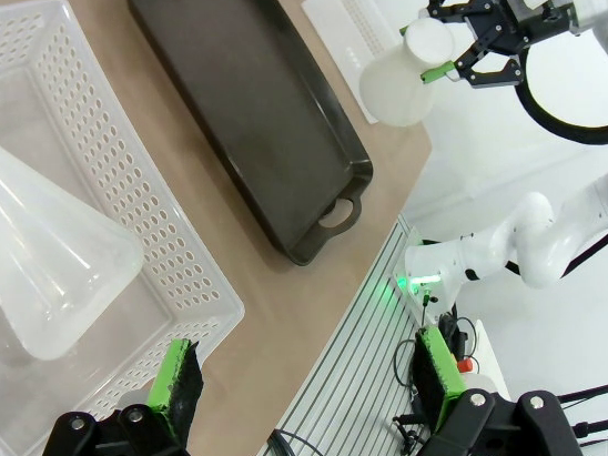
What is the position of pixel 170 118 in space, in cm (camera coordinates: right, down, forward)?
(-13.6, -11.2, 38.3)

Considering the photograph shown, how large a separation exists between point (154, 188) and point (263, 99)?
0.919 feet

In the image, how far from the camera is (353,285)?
21.93 inches

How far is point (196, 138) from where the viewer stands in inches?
15.92

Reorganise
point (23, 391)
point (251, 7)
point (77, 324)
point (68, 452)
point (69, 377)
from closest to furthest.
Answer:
1. point (68, 452)
2. point (77, 324)
3. point (23, 391)
4. point (69, 377)
5. point (251, 7)

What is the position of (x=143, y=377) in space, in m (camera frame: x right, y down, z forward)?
(-0.112, 0.106, 0.254)

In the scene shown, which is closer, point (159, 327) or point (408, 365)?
point (159, 327)

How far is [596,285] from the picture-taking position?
1404mm

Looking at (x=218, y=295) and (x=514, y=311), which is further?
(x=514, y=311)

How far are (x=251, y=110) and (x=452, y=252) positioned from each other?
0.66 meters

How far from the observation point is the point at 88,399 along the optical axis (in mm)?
248

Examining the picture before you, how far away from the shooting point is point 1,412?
0.19 meters

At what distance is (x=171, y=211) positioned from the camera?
0.27 metres

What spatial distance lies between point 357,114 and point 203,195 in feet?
1.41

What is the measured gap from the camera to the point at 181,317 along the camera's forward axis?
0.32m

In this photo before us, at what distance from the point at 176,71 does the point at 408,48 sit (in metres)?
0.23

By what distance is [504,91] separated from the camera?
140.4cm

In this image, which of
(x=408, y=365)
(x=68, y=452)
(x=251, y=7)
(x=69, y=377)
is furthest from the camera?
(x=408, y=365)

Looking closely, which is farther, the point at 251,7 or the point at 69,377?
the point at 251,7

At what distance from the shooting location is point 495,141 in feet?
4.99

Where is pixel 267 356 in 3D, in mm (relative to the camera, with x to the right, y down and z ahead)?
(-37, 133, 401)

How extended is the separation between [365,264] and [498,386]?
104.2 cm

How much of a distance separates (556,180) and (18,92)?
5.843 feet
